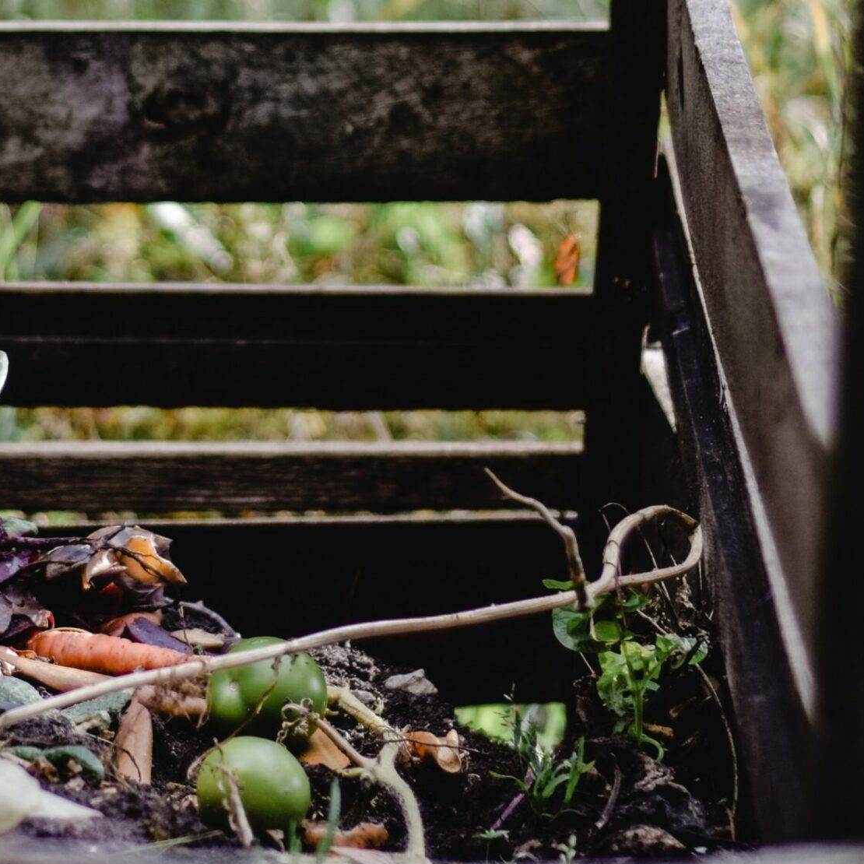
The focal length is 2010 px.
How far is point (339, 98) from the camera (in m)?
1.30
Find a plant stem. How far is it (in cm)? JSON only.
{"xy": [361, 631], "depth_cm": 92.4}
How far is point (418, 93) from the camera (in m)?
1.30
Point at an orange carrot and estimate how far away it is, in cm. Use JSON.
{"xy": [102, 651], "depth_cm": 103.3}
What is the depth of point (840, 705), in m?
0.68
